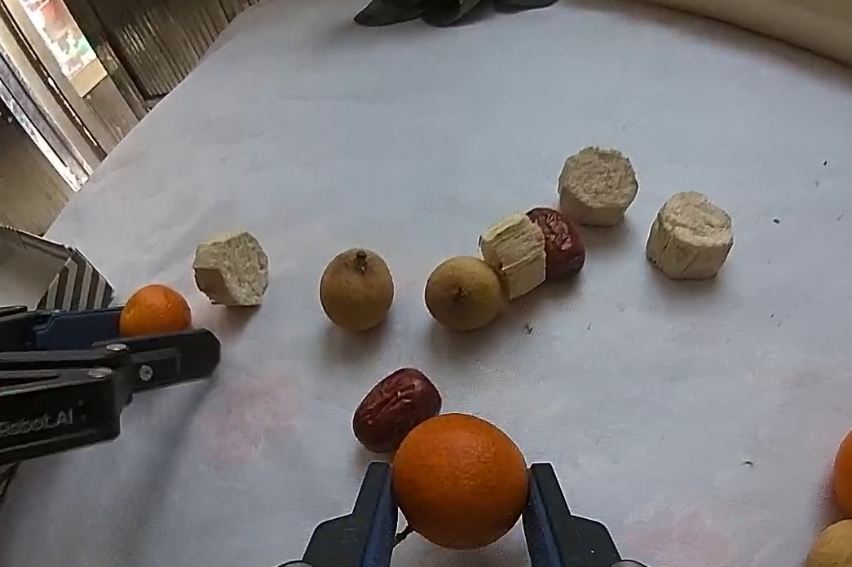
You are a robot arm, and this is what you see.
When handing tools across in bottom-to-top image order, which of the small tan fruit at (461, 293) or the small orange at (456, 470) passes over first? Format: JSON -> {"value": "the small orange"}
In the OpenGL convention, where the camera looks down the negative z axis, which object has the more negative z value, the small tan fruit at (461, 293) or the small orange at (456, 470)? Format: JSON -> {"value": "the small tan fruit"}
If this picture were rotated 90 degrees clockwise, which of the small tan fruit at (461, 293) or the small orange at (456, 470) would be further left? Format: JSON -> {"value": "the small orange"}
